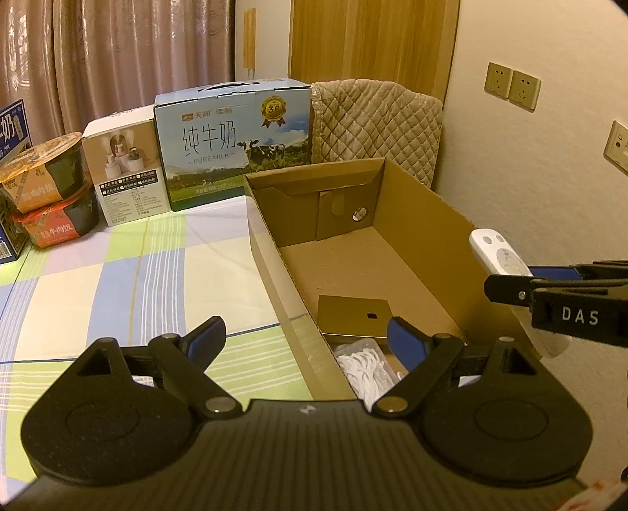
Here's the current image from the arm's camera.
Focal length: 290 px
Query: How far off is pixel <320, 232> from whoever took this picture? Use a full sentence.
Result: The z-distance from the camera to pixel <320, 232> is 17.3 in.
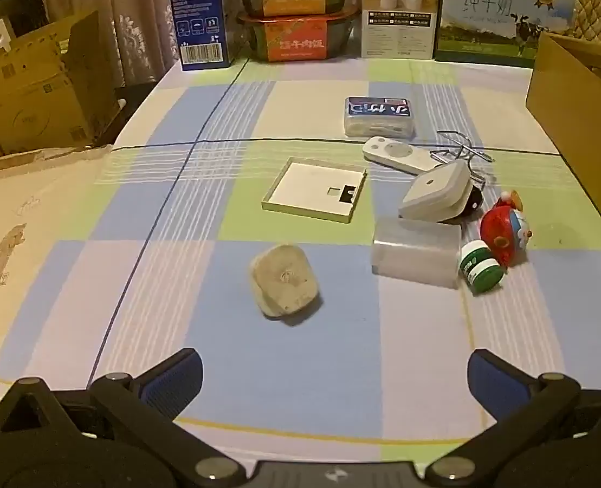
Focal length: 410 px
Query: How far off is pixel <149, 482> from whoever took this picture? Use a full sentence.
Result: The z-distance from the camera to pixel <149, 482> is 2.1 in.
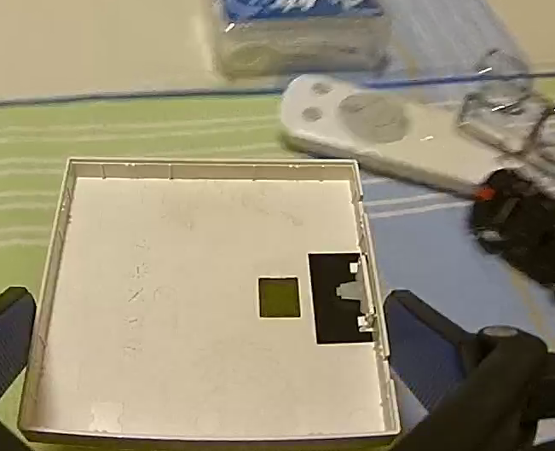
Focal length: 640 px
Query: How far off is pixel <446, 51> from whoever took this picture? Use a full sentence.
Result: The z-distance from the camera to pixel <446, 51> is 12.5 in.
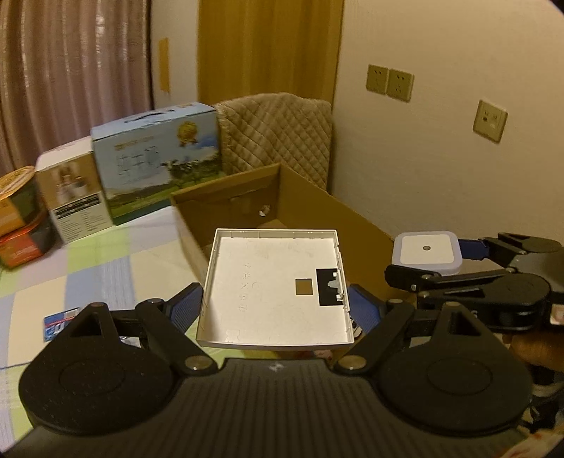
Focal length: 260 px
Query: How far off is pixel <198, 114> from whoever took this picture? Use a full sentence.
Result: The z-distance from the camera to pixel <198, 114> is 19.6 in.
